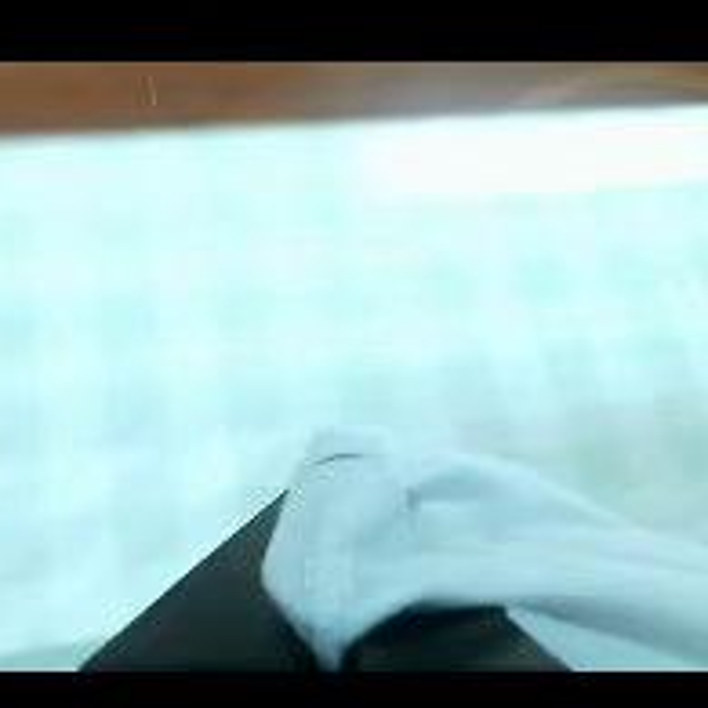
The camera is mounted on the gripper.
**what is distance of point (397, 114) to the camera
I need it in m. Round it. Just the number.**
0.68

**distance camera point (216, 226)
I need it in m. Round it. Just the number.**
0.62

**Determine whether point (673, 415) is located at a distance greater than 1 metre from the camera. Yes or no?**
no

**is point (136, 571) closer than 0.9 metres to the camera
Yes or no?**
yes

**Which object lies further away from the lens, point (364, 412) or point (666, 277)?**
point (666, 277)

